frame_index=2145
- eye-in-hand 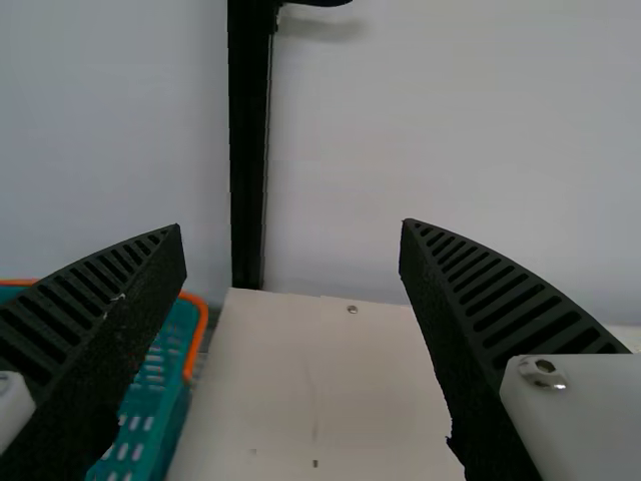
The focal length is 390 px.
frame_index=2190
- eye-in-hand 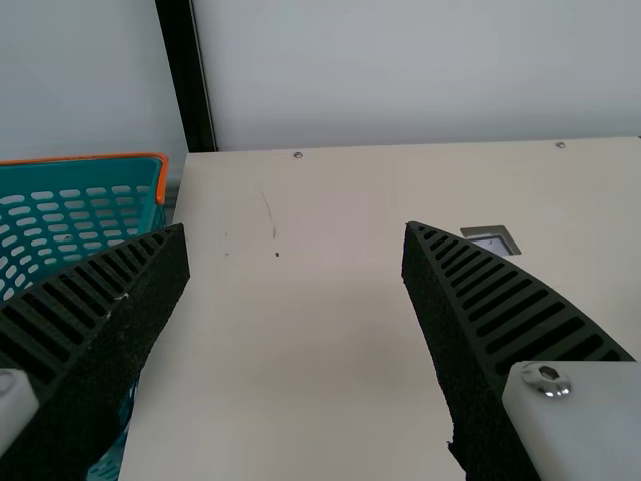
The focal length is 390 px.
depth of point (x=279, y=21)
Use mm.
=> 539 mm.
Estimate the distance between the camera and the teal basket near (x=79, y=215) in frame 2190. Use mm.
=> 517 mm.
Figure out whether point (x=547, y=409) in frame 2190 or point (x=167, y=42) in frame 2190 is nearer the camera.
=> Point (x=547, y=409) in frame 2190.
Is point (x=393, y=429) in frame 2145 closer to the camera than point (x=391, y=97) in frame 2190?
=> Yep.
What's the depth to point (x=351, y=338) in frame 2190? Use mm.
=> 394 mm.
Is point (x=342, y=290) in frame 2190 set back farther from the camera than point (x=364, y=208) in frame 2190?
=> Nope.
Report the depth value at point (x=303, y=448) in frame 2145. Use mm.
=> 382 mm.
